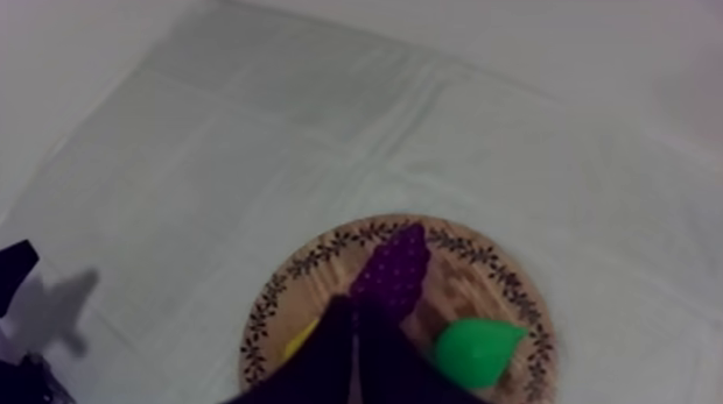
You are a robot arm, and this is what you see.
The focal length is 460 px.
Estimate the camera's range to pixel [177, 213]. Measure in cm. Answer in JSON.
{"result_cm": 53.9}

From where the camera sits, does pixel [19, 312] lie nearer than pixel [83, 79]? Answer in JSON.
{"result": true}

Check whether the distance from the camera to pixel [51, 195] exceeds 40 centimetres. Answer in JSON.
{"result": true}

Between pixel [177, 213] and pixel [19, 312], what's the distance? Measure in cm. Answer in JSON.
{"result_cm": 29.6}

what is distance of pixel [40, 229] to the camera
Measure in cm. Answer in JSON.
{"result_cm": 56.4}

If I'm looking through this camera, how far away is pixel [514, 280]? Measure in cm. Answer in JSON.
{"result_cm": 42.6}

What is the depth value of pixel [608, 76]? Measure in cm. Answer in JSON.
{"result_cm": 48.7}

Calculate the distance from pixel [40, 229] to pixel [514, 280]. Measure in cm. Answer in JSON.
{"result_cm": 65.7}

